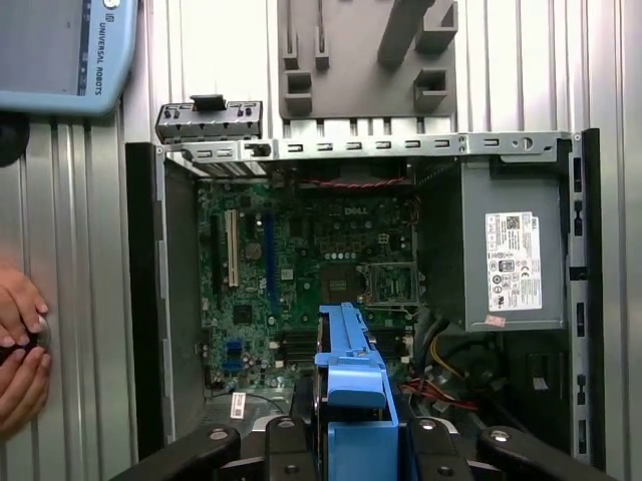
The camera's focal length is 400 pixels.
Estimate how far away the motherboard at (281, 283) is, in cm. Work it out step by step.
Physical size: about 24.4 cm
Edge pixels: (200, 285), (418, 280)
Size in pixels = sqrt((418 - 200)^2 + (285 - 280)^2) = 218 px
Distance = focal length * physical size / size in pixels = 400 * 24.4 / 218 = 44.8 cm
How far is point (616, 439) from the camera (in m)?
0.474
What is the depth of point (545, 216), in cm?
31.2
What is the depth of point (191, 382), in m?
0.408
